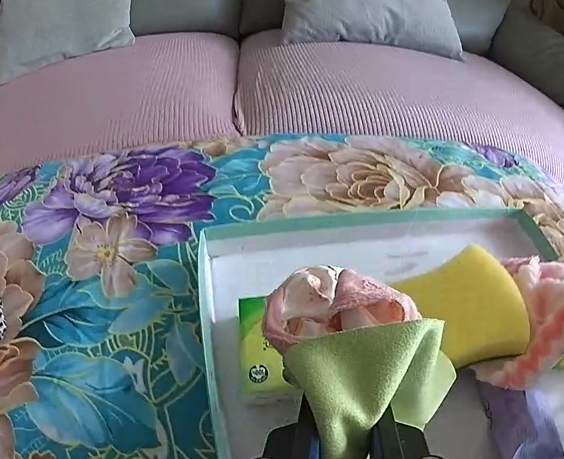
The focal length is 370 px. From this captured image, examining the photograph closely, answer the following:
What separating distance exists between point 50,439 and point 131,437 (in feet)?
0.20

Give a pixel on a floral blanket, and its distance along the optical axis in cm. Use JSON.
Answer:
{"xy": [70, 370], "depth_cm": 20.4}

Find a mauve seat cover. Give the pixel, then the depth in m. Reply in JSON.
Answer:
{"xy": [372, 86], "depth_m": 0.527}

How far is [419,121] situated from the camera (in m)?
0.48

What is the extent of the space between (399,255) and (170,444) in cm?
21.3

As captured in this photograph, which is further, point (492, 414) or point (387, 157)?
point (387, 157)

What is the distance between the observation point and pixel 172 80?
1.729 ft

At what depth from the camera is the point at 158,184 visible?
0.34m

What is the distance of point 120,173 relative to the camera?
1.147 ft

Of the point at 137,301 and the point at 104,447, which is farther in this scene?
the point at 137,301

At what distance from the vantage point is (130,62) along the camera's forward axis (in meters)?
0.59

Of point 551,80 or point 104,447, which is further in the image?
point 551,80

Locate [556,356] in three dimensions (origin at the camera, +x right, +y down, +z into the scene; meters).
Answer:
(0.158, 0.067, 0.160)

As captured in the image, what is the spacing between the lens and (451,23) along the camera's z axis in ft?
2.28

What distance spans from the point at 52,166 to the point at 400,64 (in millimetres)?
576

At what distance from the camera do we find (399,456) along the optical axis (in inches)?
2.71

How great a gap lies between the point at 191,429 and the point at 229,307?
0.09 metres

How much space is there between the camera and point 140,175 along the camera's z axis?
0.34 metres

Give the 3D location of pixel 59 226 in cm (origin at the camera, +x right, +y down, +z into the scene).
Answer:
(-20.6, -1.3, 29.8)

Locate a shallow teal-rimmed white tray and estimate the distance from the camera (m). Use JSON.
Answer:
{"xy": [221, 249], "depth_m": 0.267}
